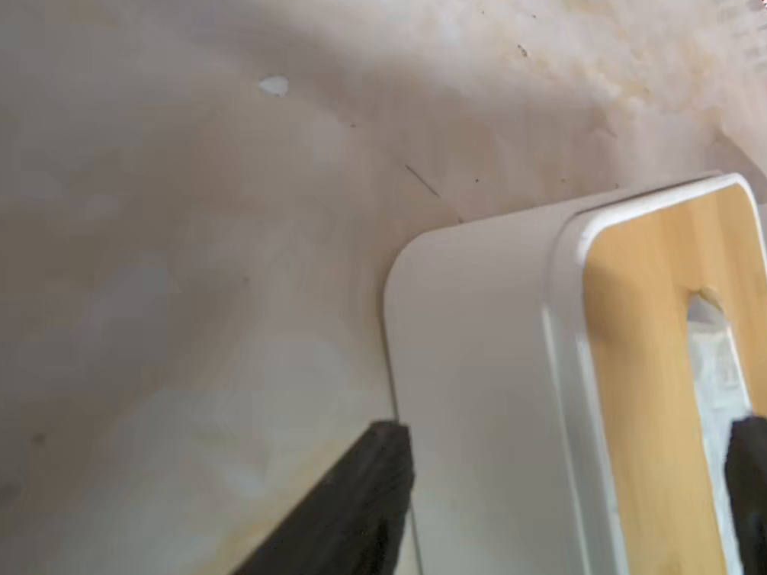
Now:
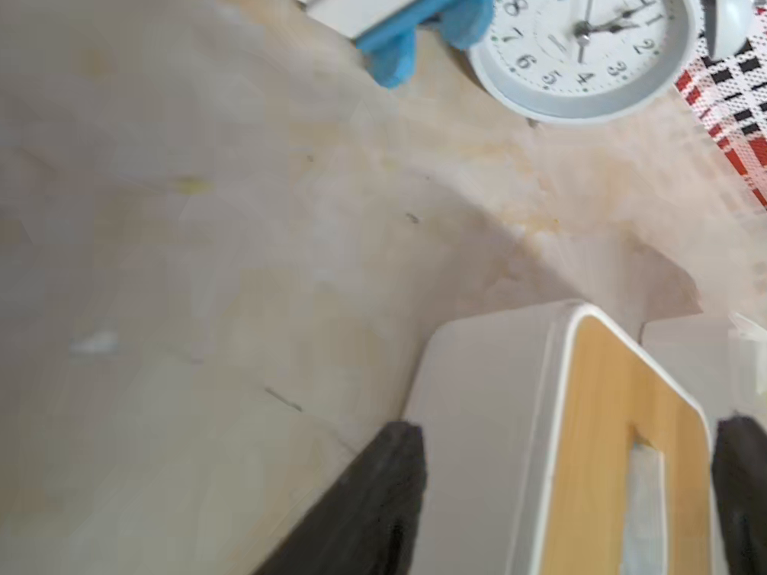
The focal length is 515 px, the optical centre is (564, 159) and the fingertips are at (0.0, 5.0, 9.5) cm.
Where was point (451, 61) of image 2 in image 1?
out of view
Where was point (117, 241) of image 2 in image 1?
out of view
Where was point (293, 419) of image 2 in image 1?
[431, 202]
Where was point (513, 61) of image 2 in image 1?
out of view
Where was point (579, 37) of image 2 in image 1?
out of view
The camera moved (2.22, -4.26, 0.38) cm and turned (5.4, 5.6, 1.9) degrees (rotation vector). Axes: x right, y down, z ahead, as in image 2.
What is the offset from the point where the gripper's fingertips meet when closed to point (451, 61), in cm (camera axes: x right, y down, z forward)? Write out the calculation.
Match in image 1: out of view, so can't triangulate
Depth by eye ≈ 24.9 cm
Right of the camera ≈ -5.5 cm
Down from the camera ≈ -4.5 cm
From the fingertips = (right, down, depth) − fingertips = (-5.5, -4.5, 24.9) − (0.0, 5.0, 9.5) = (-5.5, -9.5, 15.4) cm
Is that point where the fingertips would close? no
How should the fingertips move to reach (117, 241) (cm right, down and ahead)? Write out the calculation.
Match in image 1: out of view, so can't triangulate
Depth by eye ≈ 12.6 cm
Right of the camera = (x − centre x) × depth / focal length = (117 − 564) × 12.6 / 515 = -10.9 cm
Down from the camera = (y − centre y) × depth / focal length = (241 − 159) × 12.6 / 515 = 2.0 cm
From the fingertips = (right, down, depth) − fingertips = (-10.9, 2.0, 12.6) − (0.0, 5.0, 9.5) = (-10.9, -3.0, 3.1) cm
Is that point where the fingertips would close? no
